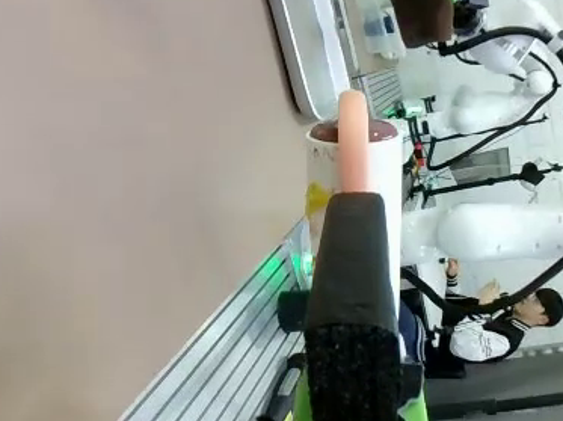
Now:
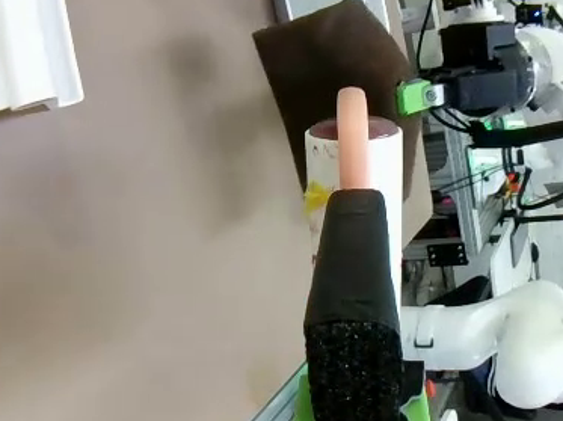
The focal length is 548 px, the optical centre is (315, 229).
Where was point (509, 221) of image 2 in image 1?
[418, 194]
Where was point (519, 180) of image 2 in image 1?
[426, 153]
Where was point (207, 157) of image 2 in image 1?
[229, 42]
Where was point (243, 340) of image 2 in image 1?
[261, 183]
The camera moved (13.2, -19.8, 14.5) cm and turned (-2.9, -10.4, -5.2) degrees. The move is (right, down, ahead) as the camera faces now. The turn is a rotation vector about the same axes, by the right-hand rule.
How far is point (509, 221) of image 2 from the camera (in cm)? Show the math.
Same point in image 1: (418, 194)
Lens distortion: too large to triangulate
Estimated depth ≈ 226.5 cm
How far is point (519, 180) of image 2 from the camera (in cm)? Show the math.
Same point in image 1: (426, 153)
Lens distortion: too large to triangulate
Estimated depth ≈ 215.3 cm
